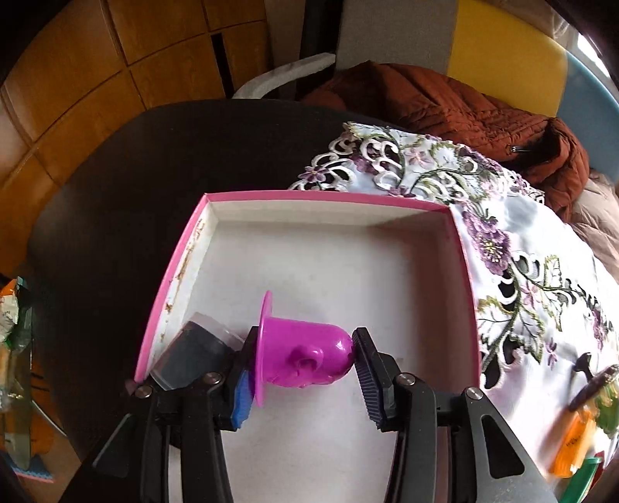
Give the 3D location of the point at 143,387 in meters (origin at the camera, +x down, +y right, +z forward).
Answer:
(0.043, -0.061, 0.064)

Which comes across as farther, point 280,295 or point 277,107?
point 277,107

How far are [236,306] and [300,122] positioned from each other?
0.249 m

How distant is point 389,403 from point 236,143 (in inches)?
11.84

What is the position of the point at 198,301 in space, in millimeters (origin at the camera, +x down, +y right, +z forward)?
(22, -77, 155)

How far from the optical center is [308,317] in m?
0.145

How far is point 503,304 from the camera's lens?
14.0 centimetres

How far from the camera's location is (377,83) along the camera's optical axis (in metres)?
0.421

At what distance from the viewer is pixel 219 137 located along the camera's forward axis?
26.9cm

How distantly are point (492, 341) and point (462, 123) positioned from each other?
425mm

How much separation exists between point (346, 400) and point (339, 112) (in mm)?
332

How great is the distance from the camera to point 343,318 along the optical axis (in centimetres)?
14.3

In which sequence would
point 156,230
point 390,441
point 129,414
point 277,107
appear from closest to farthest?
point 129,414 → point 390,441 → point 156,230 → point 277,107

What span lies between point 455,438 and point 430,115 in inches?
19.33

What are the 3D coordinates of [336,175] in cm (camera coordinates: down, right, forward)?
(-8.8, 2.6, 20.7)

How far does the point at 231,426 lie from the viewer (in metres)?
0.062

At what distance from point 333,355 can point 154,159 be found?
1.179 feet

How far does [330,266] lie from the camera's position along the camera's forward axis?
0.161m

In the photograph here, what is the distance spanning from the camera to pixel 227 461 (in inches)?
4.07

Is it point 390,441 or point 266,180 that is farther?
point 266,180

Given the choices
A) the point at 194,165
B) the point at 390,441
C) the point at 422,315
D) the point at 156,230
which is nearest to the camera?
the point at 390,441

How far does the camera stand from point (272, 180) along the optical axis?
21.4 cm
